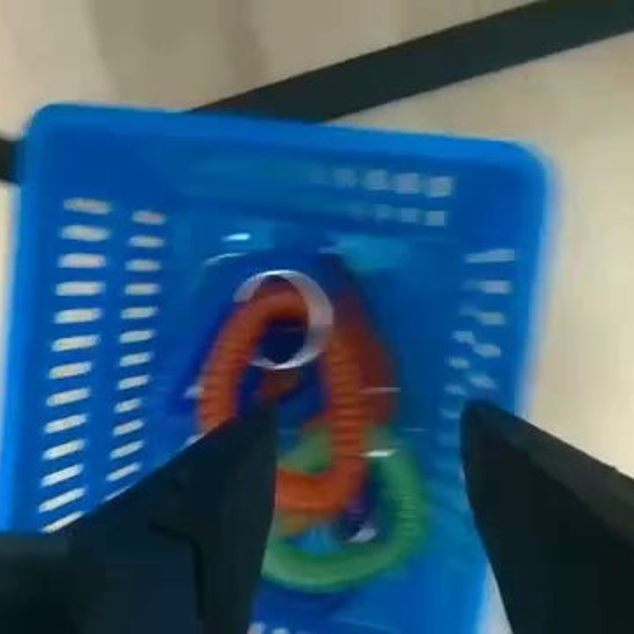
- the blue bin at column 87, row 300 distance (gripper tips): 8.6 cm
